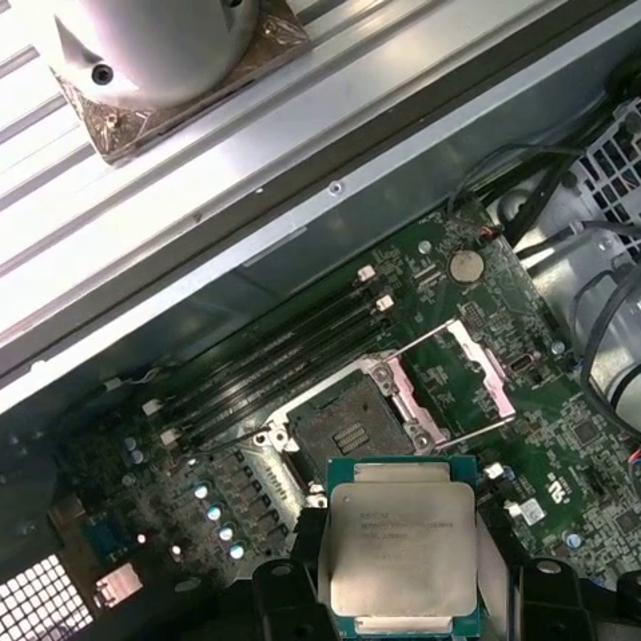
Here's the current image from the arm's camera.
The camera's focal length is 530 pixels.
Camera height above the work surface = 34.0 centimeters.
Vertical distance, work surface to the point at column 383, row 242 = 1.9 centimeters.
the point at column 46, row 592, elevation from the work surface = 7.6 centimeters.
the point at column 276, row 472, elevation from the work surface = 2.0 centimeters.
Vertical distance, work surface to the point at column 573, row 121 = 2.3 centimeters.
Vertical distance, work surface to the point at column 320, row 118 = 0.0 centimeters.
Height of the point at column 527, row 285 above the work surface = 1.6 centimeters.
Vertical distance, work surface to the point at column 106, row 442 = 2.1 centimeters.
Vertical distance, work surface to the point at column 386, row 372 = 2.5 centimeters.
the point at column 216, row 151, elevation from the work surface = 0.0 centimeters.
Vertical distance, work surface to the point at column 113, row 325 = 16.9 centimeters.
